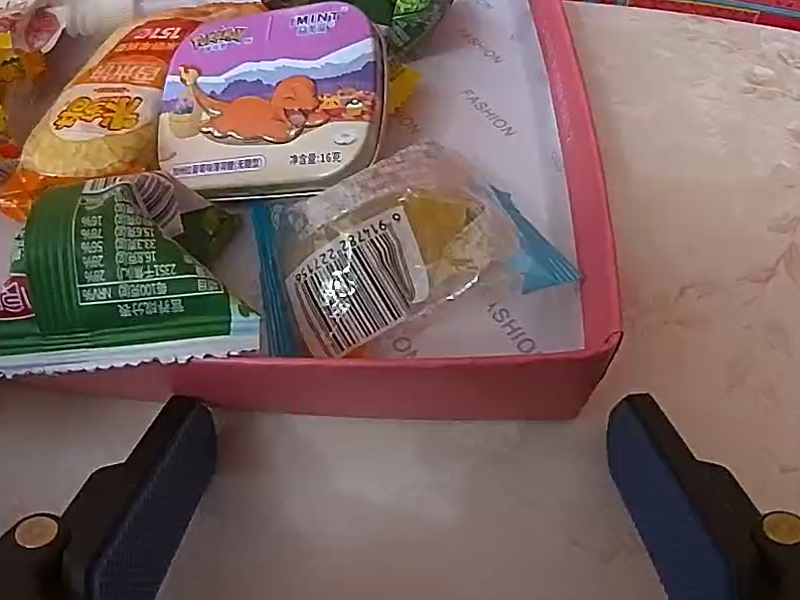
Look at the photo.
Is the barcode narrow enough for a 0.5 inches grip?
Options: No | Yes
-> No
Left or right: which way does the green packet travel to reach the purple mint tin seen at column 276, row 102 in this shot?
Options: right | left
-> right
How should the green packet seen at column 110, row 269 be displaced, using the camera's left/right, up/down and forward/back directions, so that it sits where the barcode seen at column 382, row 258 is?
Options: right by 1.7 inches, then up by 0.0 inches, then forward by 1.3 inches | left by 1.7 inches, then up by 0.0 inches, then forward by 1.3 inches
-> right by 1.7 inches, then up by 0.0 inches, then forward by 1.3 inches
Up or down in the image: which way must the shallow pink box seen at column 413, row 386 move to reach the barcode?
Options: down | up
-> up
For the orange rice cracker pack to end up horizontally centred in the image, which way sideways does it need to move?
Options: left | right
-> right
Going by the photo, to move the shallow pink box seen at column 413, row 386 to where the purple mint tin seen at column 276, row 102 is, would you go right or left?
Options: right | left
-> left
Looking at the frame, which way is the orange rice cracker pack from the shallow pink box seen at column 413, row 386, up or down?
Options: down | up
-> up
